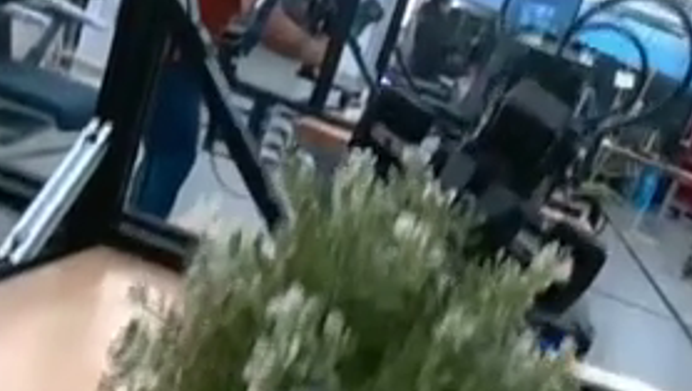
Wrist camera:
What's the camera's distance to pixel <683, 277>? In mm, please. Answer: 5017 mm
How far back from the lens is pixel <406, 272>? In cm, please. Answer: 25.9 cm
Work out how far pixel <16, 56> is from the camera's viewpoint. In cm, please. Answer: 299.1 cm
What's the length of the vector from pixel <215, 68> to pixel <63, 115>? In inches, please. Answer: 80.2 in
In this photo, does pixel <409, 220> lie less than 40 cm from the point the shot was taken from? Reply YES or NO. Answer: YES
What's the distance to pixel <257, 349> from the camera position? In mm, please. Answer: 244 mm
